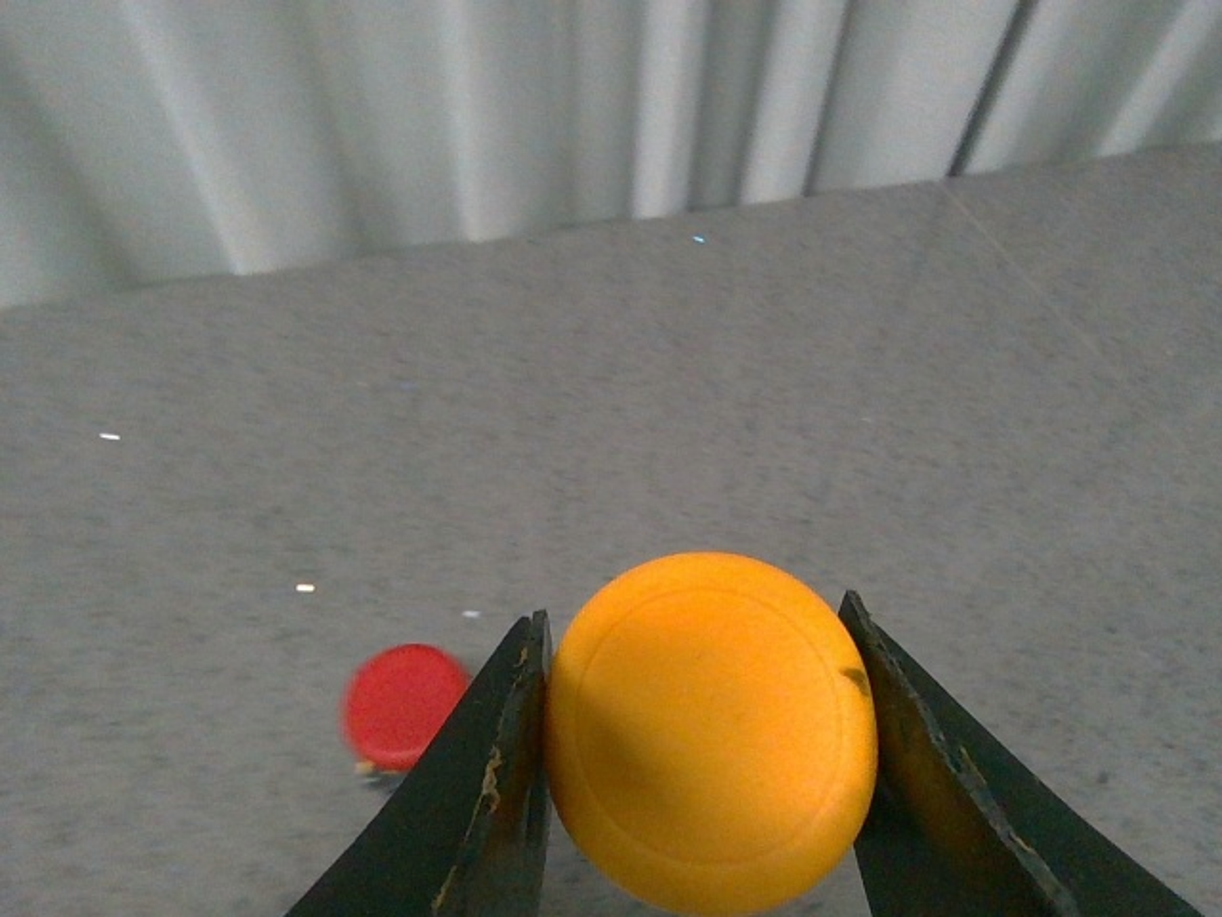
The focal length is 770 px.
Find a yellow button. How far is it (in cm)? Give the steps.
Pixel: (715, 744)
Endpoints: (547, 733), (875, 733)
Size in the image = 875 - 547 = 328 px
Physical size ≈ 3.5 cm
Depth = focal length * physical size / size in the image = 770 * 3.5 / 328 = 8.2 cm
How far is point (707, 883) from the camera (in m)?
0.08
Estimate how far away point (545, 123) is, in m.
0.46
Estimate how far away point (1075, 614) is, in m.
0.34
